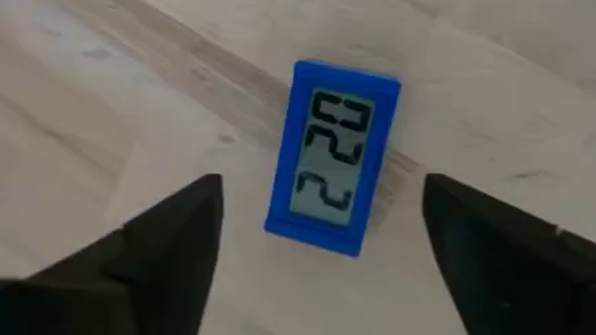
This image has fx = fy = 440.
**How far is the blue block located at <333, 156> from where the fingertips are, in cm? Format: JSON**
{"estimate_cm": 3.8}

